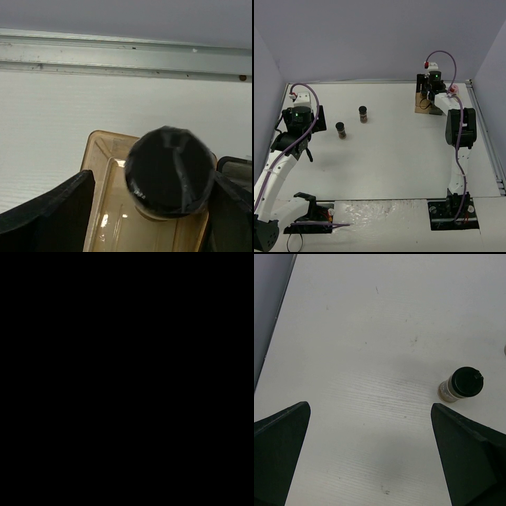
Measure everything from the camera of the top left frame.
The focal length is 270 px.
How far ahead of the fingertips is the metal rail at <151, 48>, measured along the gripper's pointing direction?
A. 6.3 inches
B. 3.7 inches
A
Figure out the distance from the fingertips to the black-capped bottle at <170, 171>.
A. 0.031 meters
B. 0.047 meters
A
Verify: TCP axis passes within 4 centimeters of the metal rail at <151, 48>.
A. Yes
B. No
A
